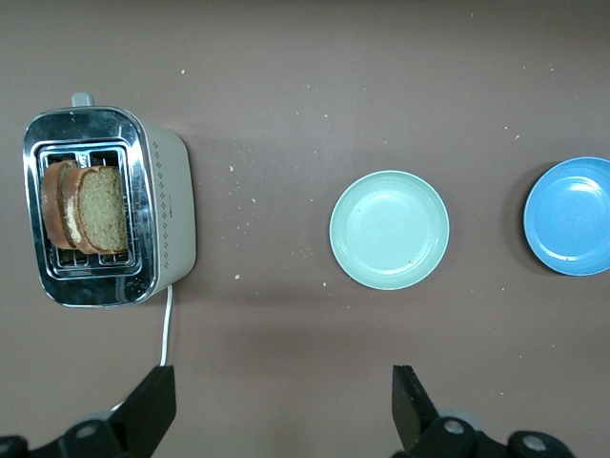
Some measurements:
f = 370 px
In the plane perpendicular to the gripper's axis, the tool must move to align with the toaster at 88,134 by 25.4 cm left and 15.6 cm up.
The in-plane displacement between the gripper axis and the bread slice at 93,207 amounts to 24.0 cm left and 6.8 cm up.
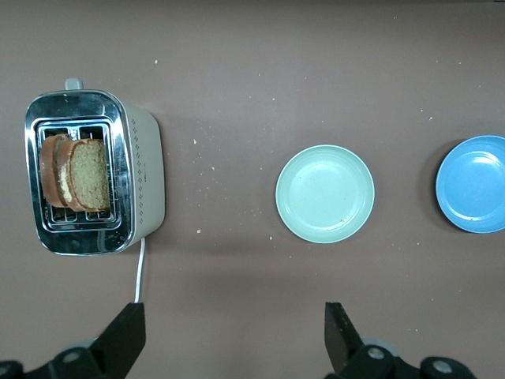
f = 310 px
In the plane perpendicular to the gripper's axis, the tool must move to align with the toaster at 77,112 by 24.9 cm left and 15.4 cm up.
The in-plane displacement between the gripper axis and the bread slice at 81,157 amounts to 23.4 cm left and 8.8 cm up.
